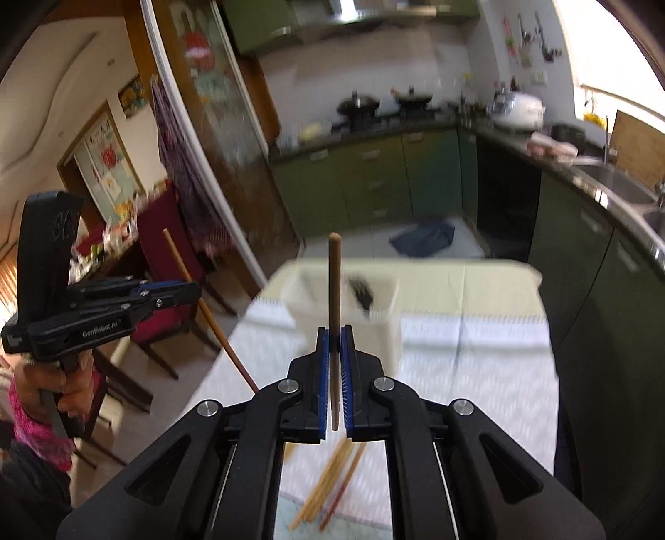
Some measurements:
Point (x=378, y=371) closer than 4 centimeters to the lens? No.
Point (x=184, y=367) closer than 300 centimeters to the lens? Yes.
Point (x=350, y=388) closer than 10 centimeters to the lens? Yes.
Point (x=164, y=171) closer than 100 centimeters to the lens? No.
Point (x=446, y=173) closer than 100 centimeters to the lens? No.
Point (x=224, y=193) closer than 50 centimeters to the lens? No.
